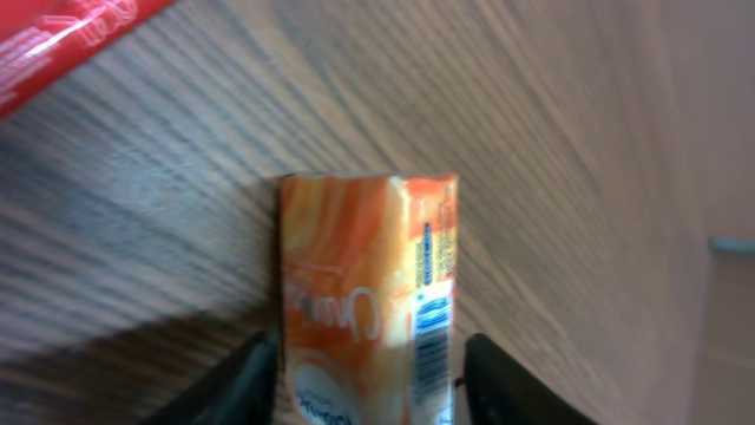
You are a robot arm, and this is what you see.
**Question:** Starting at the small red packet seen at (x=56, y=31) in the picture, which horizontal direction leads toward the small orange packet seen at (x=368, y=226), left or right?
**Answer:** right

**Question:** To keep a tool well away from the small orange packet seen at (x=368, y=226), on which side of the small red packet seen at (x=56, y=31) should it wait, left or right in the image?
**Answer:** left

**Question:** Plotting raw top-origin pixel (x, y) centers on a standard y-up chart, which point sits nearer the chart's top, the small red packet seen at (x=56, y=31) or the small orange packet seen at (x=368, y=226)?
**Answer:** the small orange packet

